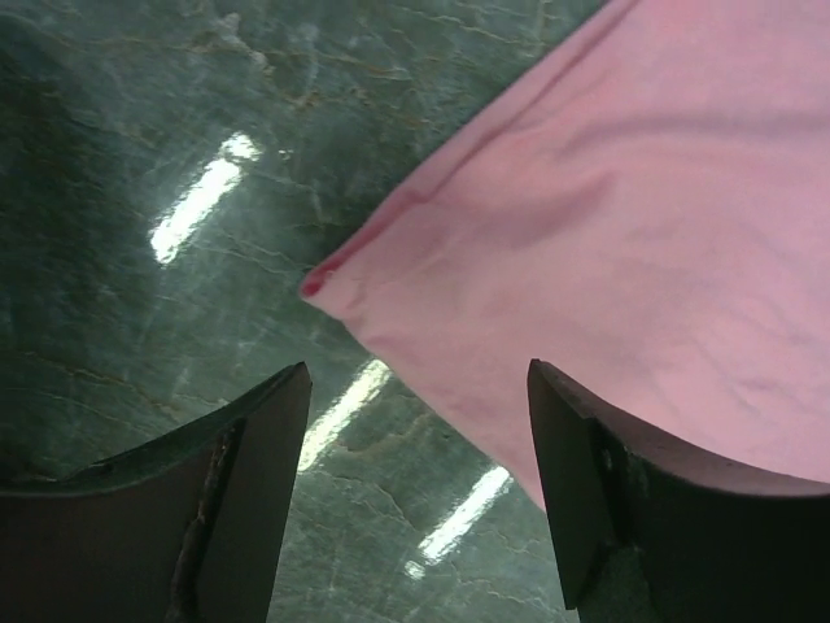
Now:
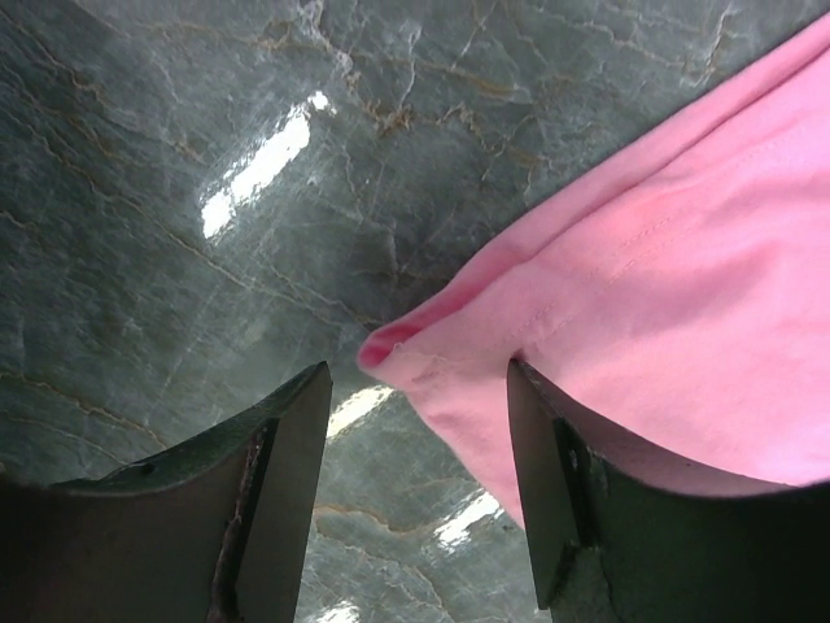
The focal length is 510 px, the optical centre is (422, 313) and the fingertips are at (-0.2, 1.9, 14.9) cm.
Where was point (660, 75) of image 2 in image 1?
[504, 51]
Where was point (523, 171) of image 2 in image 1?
[411, 133]
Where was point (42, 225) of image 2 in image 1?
[20, 212]
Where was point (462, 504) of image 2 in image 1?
[406, 419]
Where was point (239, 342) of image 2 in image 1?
[200, 296]
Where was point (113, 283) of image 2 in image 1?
[86, 256]
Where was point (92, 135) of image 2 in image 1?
[59, 133]
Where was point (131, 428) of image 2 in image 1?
[113, 385]
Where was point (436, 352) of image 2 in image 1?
[363, 282]
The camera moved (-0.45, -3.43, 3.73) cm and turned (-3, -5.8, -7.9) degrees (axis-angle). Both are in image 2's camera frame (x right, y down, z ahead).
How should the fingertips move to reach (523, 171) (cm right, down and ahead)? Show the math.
Match in image 1: (411, 133)
Lens distortion: small
Corrected for the turn = (411, 133) rotated by (3, 5.8, 7.9) degrees = (490, 105)
Shift in y = 105 − 171 = -66 px
Pixels from centre = 105 − 313 = -208 px
Depth = (focal length × move down − pixels from centre × move ahead) ÷ shift = (510 × (-3.43) − (-208) × 3.73) ÷ (-66) = (-1749.3 − (-775.84)) ÷ (-66) = -973.46 ÷ (-66) = 14.7 cm
Right of the camera = (x − centre x) × depth ÷ focal length = (523 − 422) × 14.7 ÷ 510 = 2.9 cm
Down from the camera = (y − centre y) × depth ÷ focal length = (171 − 313) × 14.7 ÷ 510 = -4.1 cm
Offset = (right, down, depth) − fingertips = (2.9, -4.1, 14.7) − (-0.2, 1.9, 14.9) = (3.1, -6.0, -0.2) cm
If I closed now, would that point be between the fingertips? no
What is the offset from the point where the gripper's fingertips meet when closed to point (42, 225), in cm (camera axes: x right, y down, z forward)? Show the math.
Match in image 1: (20, 212)
Lens distortion: small
Corrected for the turn = (20, 212) rotated by (3, 5.8, 7.9) degrees = (111, 144)
Shift in y = 144 − 225 = -81 px
Pixels from centre = 144 − 313 = -169 px
Depth = (focal length × move down − pixels from centre × move ahead) ÷ shift = (510 × (-3.43) − (-169) × 3.73) ÷ (-81) = (-1749.3 − (-630.37)) ÷ (-81) = -1118.93 ÷ (-81) = 13.8 cm
Right of the camera = (x − centre x) × depth ÷ focal length = (42 − 422) × 13.8 ÷ 510 = -10.3 cm
Down from the camera = (y − centre y) × depth ÷ focal length = (225 − 313) × 13.8 ÷ 510 = -2.4 cm
Offset = (right, down, depth) − fingertips = (-10.3, -2.4, 13.8) − (-0.2, 1.9, 14.9) = (-10.1, -4.3, -1.1) cm
If I closed now, would that point be between the fingertips? no
